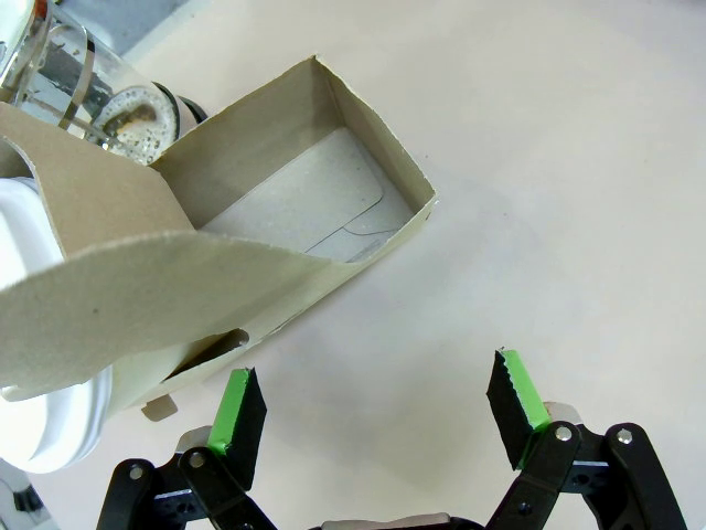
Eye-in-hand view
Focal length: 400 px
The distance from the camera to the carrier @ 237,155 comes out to 208 millimetres.
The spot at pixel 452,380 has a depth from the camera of 229 millimetres.
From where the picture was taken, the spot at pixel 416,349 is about 234 millimetres away.
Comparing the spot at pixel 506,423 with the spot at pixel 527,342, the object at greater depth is the spot at pixel 527,342.
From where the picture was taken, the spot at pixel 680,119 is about 214 millimetres away.
